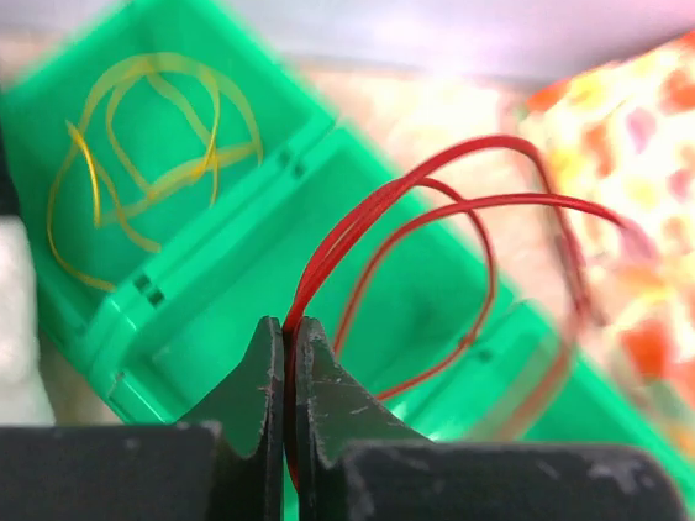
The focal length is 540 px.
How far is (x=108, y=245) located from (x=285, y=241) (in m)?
0.104

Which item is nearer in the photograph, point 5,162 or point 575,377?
point 5,162

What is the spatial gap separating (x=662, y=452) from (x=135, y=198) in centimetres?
30.0

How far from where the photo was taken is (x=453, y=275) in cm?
27.1

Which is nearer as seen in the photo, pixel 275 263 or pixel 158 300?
pixel 158 300

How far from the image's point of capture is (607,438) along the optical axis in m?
0.273

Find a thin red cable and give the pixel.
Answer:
(463, 206)

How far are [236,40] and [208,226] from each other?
0.097m

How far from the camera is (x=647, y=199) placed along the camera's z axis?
351 mm

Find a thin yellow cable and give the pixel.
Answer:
(145, 140)

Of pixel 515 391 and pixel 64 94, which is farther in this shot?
pixel 515 391

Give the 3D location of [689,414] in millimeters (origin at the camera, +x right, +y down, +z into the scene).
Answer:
(182, 82, 302)

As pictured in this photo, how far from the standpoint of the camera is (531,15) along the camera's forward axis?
14.15 inches

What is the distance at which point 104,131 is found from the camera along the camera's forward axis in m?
0.300

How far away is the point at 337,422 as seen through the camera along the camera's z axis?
0.258ft

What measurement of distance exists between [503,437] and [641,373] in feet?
0.283

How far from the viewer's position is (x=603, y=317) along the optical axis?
0.334 meters

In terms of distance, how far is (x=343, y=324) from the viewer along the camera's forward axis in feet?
1.025

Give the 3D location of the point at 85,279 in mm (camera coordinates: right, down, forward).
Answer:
(-151, 11, 293)
